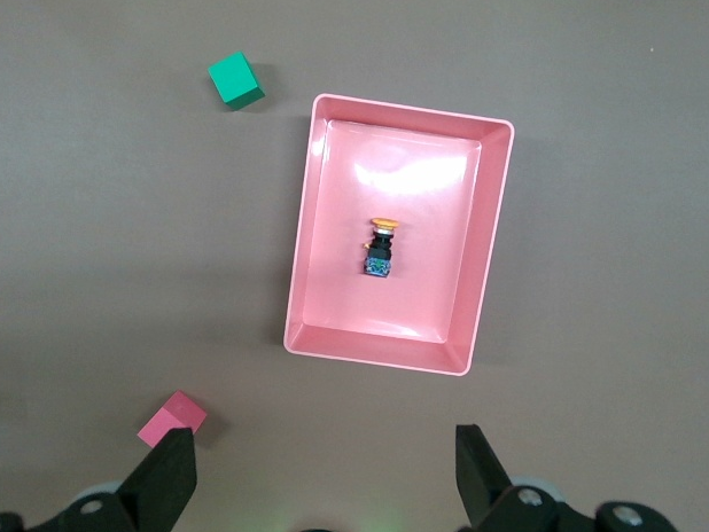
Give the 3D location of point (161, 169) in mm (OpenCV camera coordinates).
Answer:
(-277, -139, 637)

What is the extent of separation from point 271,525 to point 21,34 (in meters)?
0.819

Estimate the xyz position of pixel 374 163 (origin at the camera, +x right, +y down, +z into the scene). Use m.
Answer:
(0.028, -0.145, 0.628)

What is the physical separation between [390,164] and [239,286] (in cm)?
28.3

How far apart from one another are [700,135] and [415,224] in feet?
1.357

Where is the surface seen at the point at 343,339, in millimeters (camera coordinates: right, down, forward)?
(-15, 105, 627)

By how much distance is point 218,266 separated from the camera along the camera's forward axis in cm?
65.6

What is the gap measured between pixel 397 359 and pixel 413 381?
0.102 m

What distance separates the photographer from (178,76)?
0.618 m

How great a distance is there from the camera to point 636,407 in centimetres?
67.4

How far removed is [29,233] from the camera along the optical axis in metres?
0.654

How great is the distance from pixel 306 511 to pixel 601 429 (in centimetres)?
48.5

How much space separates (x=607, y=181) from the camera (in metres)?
0.627

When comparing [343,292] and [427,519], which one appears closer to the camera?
[343,292]

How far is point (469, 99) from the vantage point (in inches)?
24.20

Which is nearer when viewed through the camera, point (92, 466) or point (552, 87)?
point (552, 87)

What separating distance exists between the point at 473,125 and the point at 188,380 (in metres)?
0.553

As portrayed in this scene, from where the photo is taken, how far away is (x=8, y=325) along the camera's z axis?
674 mm

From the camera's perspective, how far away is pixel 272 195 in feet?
2.097

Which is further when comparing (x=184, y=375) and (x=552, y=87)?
(x=184, y=375)

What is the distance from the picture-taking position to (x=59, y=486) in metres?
0.713
